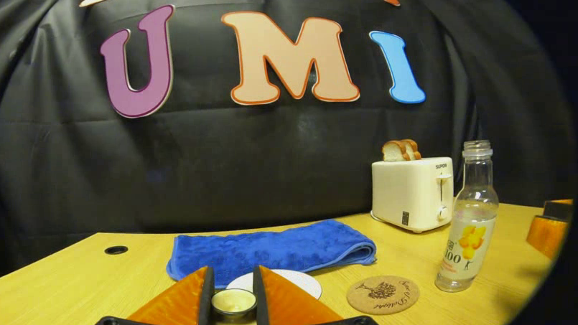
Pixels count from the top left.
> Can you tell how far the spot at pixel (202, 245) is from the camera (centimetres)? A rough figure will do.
35 cm
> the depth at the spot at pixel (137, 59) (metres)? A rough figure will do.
0.43 m
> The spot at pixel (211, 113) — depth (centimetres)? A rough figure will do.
50 cm
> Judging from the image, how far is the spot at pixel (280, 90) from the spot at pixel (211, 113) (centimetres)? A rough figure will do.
18 cm
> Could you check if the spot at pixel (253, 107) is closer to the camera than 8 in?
No
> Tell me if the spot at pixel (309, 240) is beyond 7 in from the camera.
Yes
